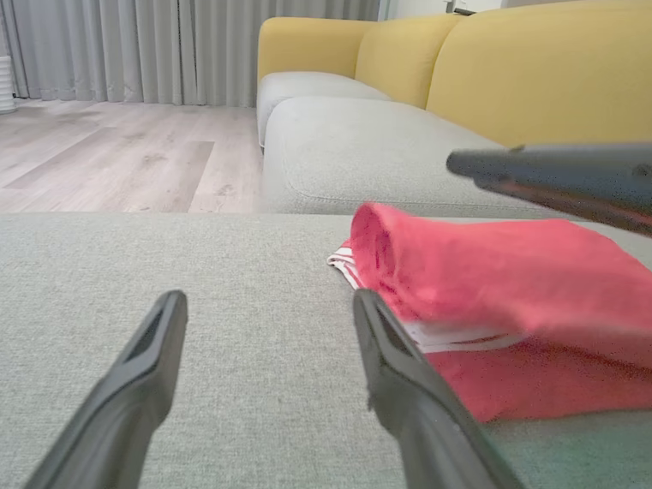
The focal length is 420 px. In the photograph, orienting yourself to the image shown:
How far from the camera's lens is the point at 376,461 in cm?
18.6

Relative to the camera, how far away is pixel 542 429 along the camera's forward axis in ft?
0.701

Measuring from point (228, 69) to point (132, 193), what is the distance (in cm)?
228.0

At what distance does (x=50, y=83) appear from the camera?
3.189 meters

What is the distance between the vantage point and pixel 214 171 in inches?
70.76

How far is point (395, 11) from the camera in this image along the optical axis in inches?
118.47

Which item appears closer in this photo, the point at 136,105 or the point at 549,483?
the point at 549,483

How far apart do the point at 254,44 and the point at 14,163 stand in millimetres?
2231

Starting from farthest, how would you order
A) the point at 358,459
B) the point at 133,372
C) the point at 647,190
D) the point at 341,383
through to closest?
the point at 341,383 > the point at 358,459 > the point at 647,190 > the point at 133,372

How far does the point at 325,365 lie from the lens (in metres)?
0.232

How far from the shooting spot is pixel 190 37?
3254 millimetres

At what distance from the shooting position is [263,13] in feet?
10.751

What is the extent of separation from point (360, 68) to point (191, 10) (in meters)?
1.563

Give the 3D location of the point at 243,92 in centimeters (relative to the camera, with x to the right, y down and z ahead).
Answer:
(-68.9, -126.3, 348.5)

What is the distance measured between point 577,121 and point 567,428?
2.792 feet

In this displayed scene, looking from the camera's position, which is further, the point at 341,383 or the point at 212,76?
the point at 212,76

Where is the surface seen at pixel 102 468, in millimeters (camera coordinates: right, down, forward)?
(-33, 33, 55)

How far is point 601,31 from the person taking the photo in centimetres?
87.6

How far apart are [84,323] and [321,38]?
2.727 metres

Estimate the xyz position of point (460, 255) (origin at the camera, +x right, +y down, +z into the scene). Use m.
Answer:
(0.076, 0.007, 0.250)

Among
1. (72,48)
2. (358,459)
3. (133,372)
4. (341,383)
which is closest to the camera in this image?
(133,372)

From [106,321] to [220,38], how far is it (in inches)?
139.81

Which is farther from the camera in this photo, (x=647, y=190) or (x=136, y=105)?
(x=136, y=105)
